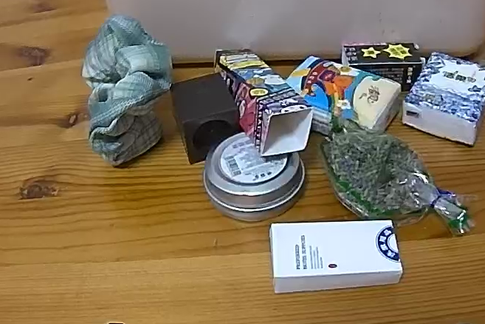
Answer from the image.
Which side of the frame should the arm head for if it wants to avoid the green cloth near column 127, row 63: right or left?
right
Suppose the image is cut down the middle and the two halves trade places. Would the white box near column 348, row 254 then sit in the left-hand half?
yes
